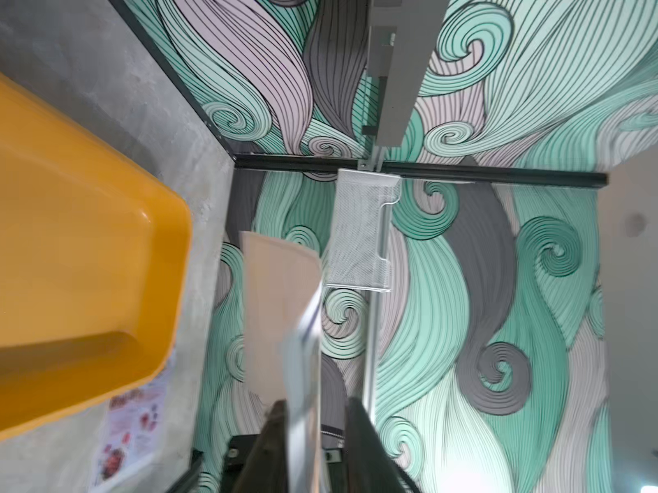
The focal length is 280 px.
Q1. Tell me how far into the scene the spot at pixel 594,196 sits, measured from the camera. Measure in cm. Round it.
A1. 72 centimetres

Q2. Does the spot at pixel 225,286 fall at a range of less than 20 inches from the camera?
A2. Nope

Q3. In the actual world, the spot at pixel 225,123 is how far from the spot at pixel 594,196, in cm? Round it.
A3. 93 centimetres

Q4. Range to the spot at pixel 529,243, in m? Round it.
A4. 0.71 metres

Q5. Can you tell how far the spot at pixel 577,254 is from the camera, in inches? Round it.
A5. 28 inches

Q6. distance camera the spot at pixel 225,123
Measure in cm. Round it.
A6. 65 centimetres

